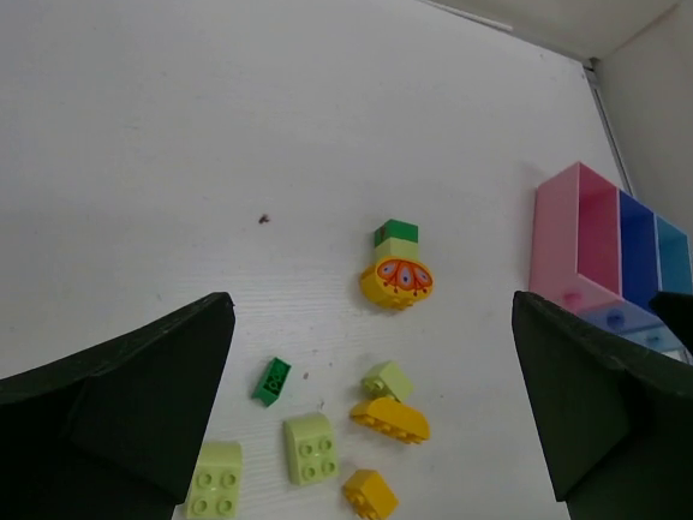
What's the straight-line gap from fingertip to the green brick near 310,442?
(1) 0.25 meters (2) 0.11 meters
1
